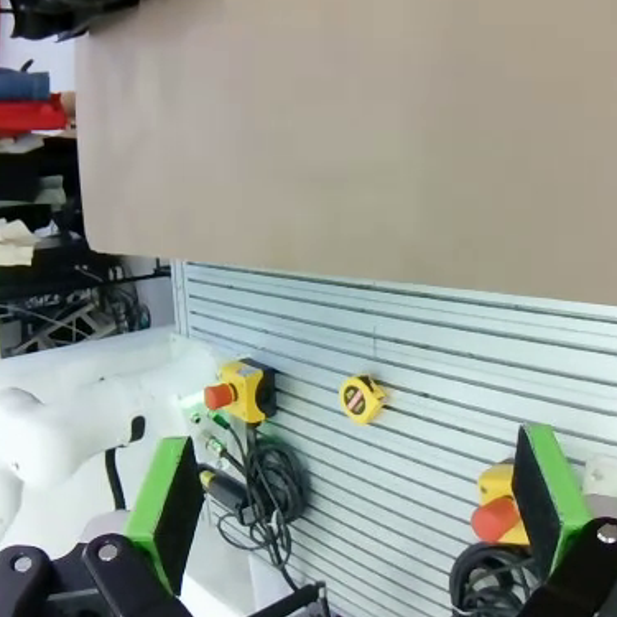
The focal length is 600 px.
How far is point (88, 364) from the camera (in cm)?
190.0
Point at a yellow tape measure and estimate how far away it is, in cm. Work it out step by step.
Location: (364, 397)
Edges: (344, 382), (376, 413)
Size in pixels = sqrt((376 - 344)^2 + (413 - 382)^2) = 45 px
Physical size: about 5.8 cm
Distance from the camera = focal length * physical size / size in pixels = 600 * 5.8 / 45 = 77.3 cm
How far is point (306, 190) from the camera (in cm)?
58.4
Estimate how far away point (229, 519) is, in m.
1.048
